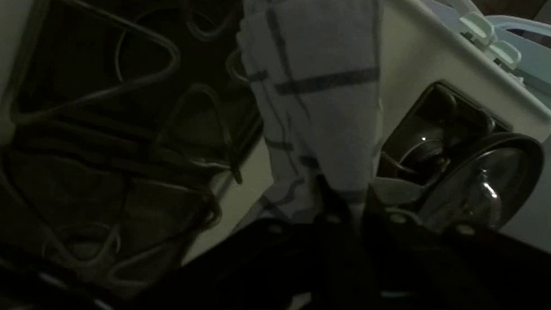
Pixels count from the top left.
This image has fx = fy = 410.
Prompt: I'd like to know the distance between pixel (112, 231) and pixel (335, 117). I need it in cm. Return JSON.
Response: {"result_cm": 32.8}

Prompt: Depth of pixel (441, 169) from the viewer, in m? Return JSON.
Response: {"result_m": 0.484}

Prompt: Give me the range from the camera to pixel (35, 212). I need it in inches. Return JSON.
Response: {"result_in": 13.7}

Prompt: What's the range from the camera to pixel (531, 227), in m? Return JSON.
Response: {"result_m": 0.673}

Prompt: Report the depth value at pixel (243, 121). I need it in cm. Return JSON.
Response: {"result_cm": 39.7}

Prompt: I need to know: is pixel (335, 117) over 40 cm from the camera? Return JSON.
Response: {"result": false}

